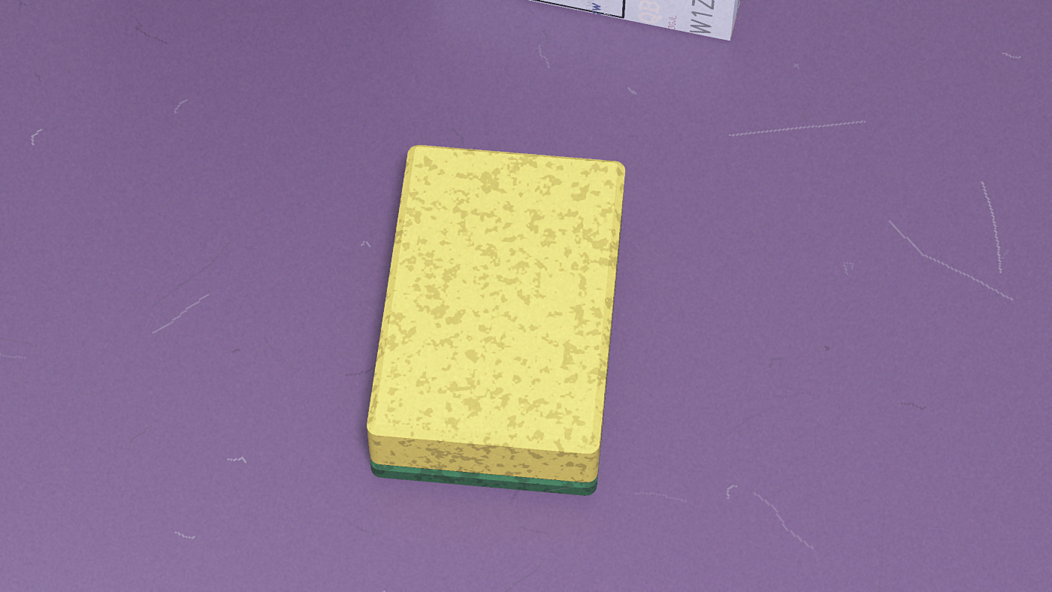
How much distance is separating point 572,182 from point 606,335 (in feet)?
0.152

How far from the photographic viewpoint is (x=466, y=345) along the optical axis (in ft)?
2.083

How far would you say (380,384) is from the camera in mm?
629

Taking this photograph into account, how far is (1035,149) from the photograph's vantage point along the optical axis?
0.699m

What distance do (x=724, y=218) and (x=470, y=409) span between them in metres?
0.103

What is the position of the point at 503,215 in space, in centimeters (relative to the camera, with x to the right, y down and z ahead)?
(-0.6, -2.1, 65.6)

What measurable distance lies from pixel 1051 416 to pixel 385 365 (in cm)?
17.1

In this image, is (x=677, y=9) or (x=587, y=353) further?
(x=677, y=9)

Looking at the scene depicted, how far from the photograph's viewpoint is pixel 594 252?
0.650 meters

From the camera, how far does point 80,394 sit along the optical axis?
0.655 meters

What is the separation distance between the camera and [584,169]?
0.664 meters

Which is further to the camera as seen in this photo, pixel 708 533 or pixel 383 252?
pixel 383 252

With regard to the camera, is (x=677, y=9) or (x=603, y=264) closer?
(x=603, y=264)

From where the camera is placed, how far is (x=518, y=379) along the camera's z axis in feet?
2.066

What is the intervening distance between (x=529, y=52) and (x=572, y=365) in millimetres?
120

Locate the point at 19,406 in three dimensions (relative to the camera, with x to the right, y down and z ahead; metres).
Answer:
(-0.130, 0.028, 0.653)

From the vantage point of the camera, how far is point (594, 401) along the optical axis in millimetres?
626
